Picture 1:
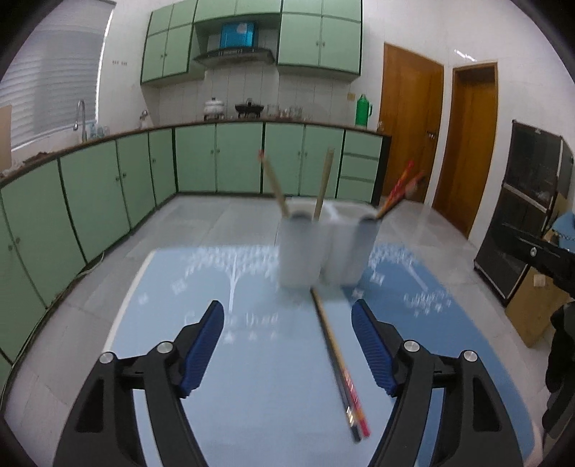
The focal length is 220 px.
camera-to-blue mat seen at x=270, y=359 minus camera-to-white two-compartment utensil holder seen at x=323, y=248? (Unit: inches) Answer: Around -3.1 inches.
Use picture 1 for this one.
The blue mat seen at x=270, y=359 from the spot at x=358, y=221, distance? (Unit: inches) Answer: Around 8.4 inches.
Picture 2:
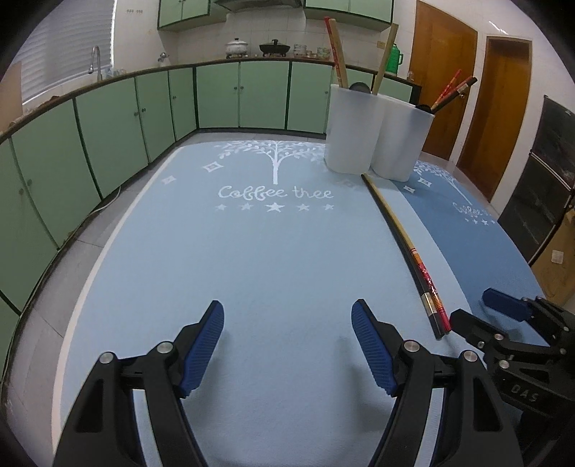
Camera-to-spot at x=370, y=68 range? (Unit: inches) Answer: Around 66.6 inches.
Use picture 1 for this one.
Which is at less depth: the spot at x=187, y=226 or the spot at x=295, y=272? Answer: The spot at x=295, y=272.
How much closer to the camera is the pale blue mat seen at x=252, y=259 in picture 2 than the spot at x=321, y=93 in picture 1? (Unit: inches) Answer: 73.0 inches.
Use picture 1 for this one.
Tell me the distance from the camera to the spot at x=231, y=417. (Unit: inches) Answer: Around 6.6 inches.
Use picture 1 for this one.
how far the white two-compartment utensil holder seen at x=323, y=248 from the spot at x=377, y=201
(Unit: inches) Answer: Around 80.4 inches.
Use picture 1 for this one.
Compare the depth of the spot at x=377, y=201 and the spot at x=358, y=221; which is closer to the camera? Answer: The spot at x=358, y=221.
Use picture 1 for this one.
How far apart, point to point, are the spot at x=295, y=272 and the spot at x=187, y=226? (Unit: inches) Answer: Around 57.8 inches.
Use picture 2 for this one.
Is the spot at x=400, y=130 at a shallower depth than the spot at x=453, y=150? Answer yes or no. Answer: Yes.
